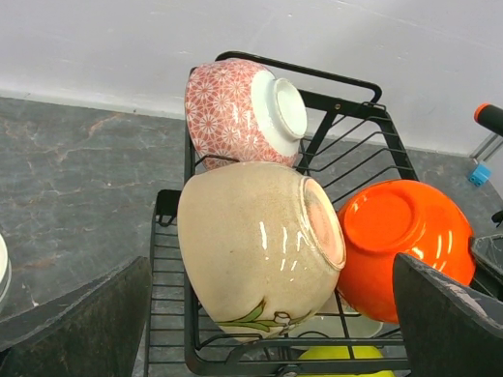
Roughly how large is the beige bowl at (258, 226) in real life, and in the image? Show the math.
Physical size ≈ 10.1 cm
Edges: (236, 163), (288, 331)
Size in the image = sqrt((288 - 236)^2 + (331 - 163)^2) = 176 px
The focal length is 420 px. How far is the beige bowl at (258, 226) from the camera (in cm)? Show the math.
Distance from the camera = focal length * physical size / size in the image = 420 * 10.1 / 176 = 24.1 cm
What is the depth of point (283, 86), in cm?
32.4
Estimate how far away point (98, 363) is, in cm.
10.3
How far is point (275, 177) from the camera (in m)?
0.239
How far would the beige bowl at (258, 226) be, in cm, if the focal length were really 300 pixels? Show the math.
Distance from the camera = focal length * physical size / size in the image = 300 * 10.1 / 176 = 17.2 cm
